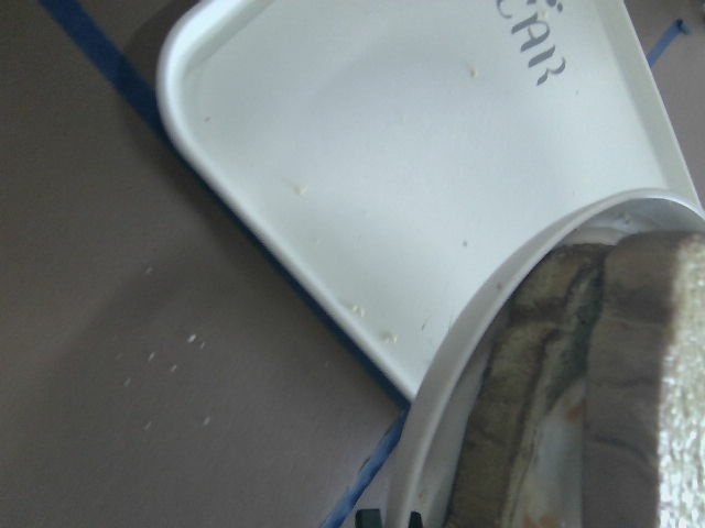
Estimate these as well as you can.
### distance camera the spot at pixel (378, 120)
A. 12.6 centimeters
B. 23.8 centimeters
B. 23.8 centimeters

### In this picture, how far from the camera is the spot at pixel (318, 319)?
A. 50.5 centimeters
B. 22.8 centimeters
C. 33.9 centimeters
B. 22.8 centimeters

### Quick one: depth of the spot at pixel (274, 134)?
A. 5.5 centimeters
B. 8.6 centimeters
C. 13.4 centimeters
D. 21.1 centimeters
D. 21.1 centimeters

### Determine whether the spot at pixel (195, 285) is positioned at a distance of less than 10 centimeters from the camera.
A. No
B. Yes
A. No

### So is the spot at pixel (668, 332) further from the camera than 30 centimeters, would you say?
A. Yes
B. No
B. No

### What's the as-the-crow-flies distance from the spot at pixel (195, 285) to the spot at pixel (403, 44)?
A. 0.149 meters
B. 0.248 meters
A. 0.149 meters

